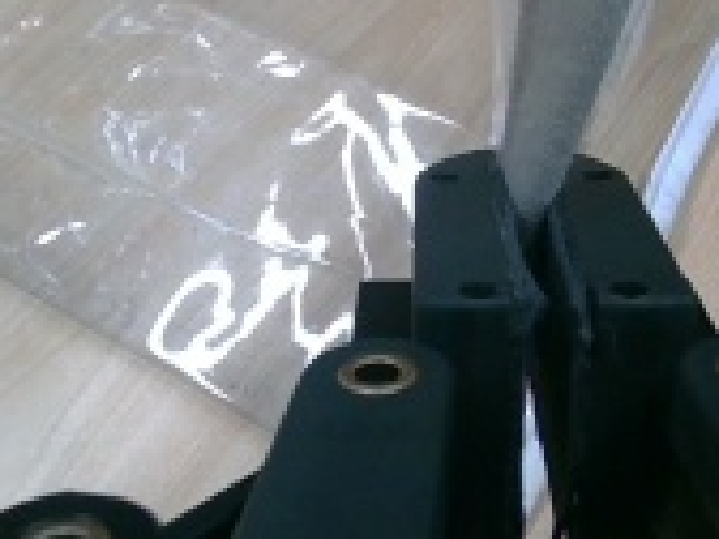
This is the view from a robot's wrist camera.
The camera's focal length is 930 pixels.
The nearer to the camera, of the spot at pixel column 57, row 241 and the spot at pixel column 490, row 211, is the spot at pixel column 490, row 211.
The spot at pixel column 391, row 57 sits 27.7 centimeters from the camera.
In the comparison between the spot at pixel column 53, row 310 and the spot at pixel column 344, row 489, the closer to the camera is the spot at pixel column 344, row 489.
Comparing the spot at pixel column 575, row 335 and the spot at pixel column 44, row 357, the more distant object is the spot at pixel column 44, row 357.
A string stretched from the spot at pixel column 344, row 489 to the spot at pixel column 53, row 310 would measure 18.3 centimeters.
